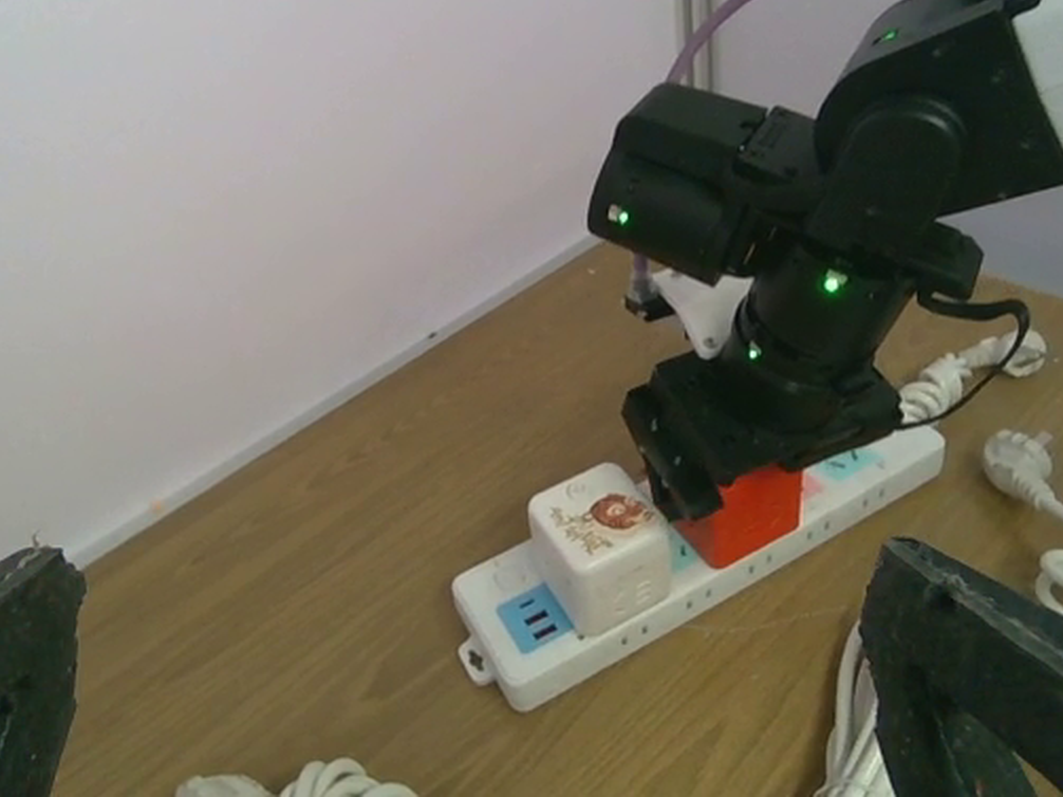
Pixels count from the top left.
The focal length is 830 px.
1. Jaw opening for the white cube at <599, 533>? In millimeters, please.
Approximately 71 mm
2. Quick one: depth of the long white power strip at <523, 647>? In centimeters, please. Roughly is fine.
Approximately 43 cm
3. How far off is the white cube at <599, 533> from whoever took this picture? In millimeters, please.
Approximately 408 mm
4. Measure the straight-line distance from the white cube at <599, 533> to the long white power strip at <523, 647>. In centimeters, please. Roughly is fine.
Approximately 8 cm
